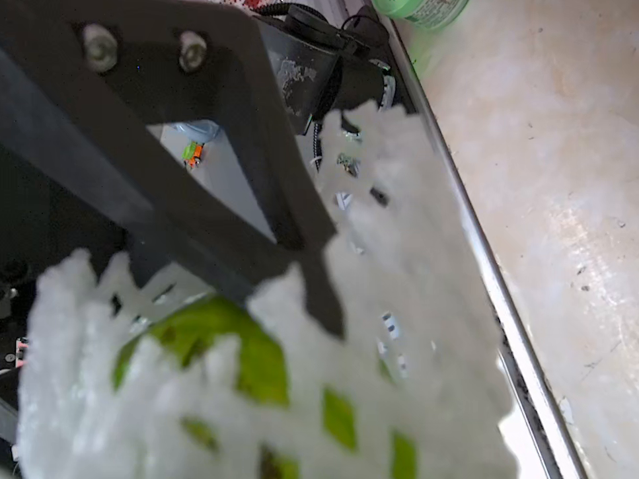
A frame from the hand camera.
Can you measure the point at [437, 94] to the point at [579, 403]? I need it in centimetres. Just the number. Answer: 23.7
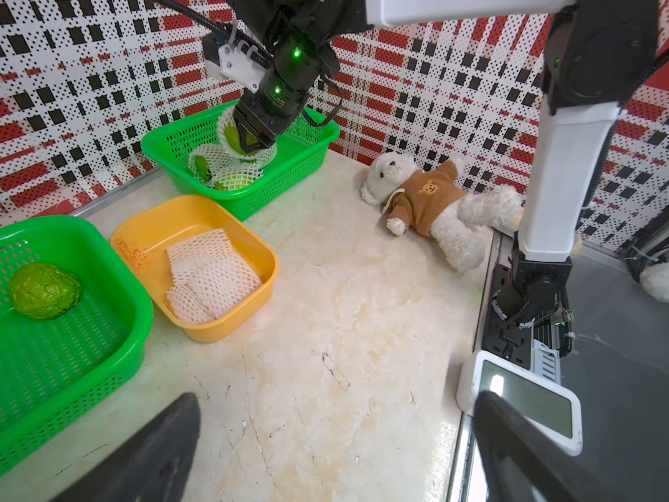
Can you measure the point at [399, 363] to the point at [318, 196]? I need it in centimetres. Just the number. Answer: 37.8
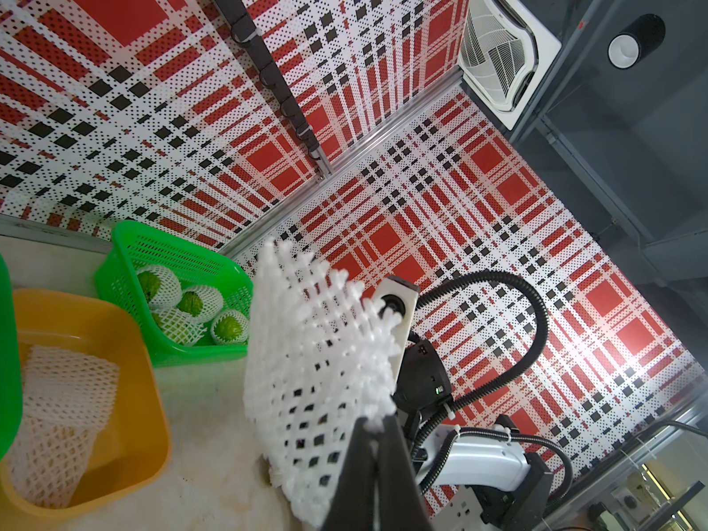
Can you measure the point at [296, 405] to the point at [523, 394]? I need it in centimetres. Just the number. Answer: 86.1
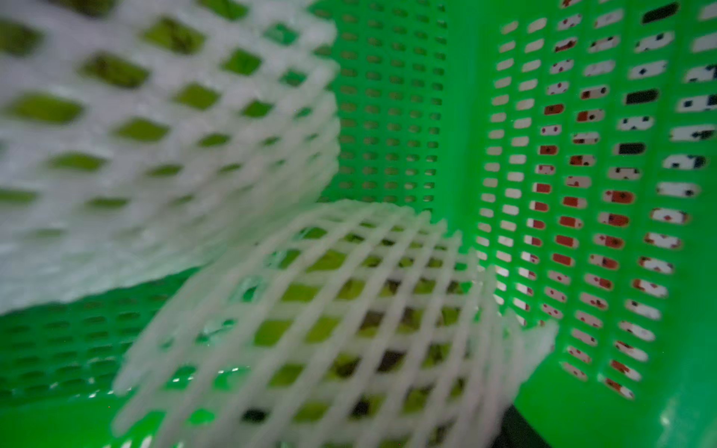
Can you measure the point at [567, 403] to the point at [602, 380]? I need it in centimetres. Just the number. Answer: 1.6
